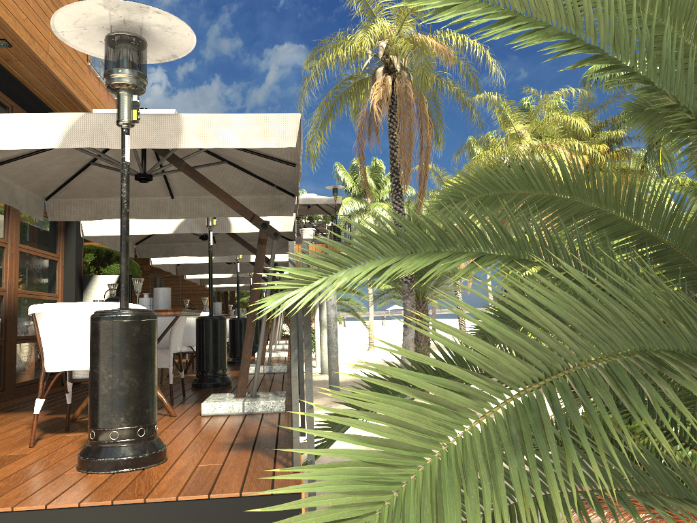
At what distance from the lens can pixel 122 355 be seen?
2.77 m

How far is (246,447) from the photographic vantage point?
3.13 m

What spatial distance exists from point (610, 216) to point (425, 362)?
2.33m

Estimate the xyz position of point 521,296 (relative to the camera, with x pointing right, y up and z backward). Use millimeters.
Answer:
(385, -104, -1346)

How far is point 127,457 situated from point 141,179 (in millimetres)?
2501

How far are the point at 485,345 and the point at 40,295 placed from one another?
626 cm

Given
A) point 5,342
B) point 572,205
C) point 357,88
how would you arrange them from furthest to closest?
point 357,88 > point 5,342 > point 572,205

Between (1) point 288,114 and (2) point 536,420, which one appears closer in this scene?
(2) point 536,420

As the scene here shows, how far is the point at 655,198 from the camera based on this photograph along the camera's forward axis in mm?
3014

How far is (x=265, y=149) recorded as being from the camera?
462 cm

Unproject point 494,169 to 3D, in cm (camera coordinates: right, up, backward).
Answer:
(490, 271, -2027)

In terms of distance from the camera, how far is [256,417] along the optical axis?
162 inches

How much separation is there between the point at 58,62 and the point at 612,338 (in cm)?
577

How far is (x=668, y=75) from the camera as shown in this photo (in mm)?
2175

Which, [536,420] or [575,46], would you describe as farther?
[575,46]

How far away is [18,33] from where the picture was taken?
15.8ft

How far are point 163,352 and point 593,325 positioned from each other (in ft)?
13.6

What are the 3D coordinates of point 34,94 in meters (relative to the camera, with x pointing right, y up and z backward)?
(-3.13, 1.54, -6.01)

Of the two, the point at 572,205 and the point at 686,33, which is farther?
the point at 572,205

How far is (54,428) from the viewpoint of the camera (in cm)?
396

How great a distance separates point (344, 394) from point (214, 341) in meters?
5.19

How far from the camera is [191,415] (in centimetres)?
428

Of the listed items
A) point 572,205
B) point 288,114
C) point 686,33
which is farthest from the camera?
point 288,114
